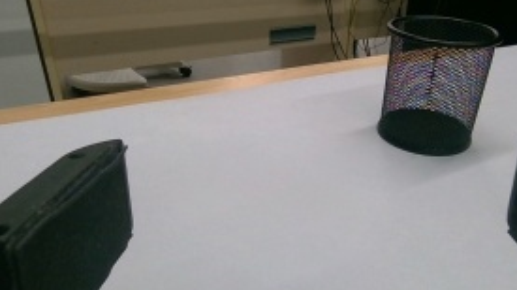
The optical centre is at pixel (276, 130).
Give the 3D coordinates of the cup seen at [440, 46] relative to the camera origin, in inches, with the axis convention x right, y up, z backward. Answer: (4.7, 2.4, -11.8)
